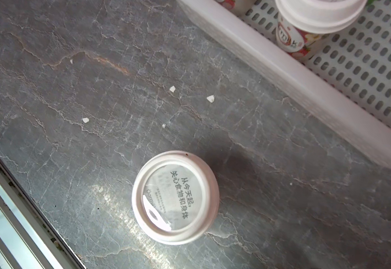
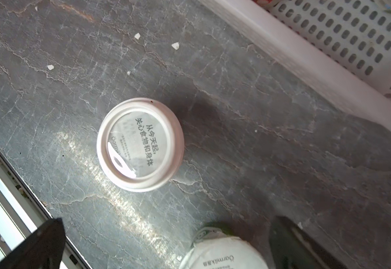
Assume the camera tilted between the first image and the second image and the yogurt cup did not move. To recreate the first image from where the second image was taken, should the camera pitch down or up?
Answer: Up.
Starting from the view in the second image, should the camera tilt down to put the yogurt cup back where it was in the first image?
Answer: No.
